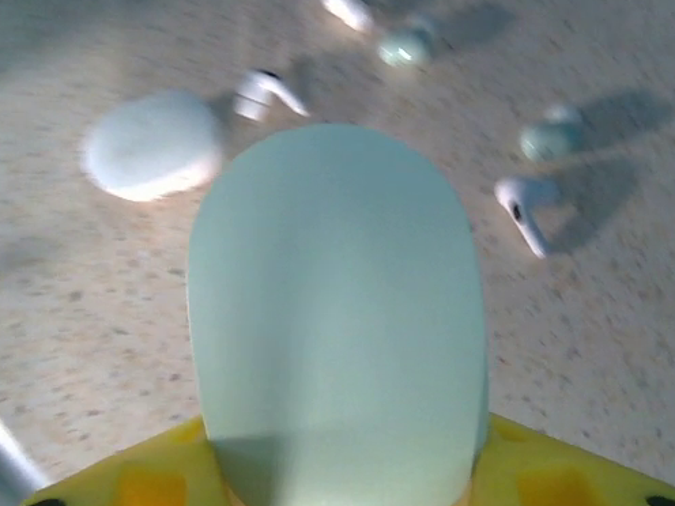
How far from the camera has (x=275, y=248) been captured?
0.230 ft

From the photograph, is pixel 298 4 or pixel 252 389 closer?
pixel 252 389

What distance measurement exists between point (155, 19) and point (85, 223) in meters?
0.109

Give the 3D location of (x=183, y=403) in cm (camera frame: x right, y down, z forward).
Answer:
(-6.4, 6.2, 22.2)

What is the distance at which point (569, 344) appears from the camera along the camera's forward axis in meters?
0.199

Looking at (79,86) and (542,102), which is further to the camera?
(79,86)

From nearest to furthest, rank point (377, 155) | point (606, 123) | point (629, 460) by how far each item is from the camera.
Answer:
point (377, 155) → point (629, 460) → point (606, 123)

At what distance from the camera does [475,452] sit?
73 mm

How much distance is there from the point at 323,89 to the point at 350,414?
19.6 cm

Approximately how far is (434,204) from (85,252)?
0.715 feet

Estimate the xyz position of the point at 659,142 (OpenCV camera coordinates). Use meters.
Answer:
(0.128, -0.044, 0.209)

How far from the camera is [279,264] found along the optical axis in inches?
2.76

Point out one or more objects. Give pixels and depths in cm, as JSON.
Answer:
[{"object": "mint case", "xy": [335, 321], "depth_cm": 7.0}, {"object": "bench", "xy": [668, 359], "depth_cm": 19.2}, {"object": "earbuds", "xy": [525, 203], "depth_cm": 19.9}]

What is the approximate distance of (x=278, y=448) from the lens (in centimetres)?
7.3

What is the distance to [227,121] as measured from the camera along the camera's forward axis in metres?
0.246

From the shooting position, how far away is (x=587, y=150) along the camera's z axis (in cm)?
21.4

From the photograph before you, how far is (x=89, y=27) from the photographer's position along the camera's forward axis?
27.3 centimetres

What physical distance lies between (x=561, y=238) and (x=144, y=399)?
18.3 cm
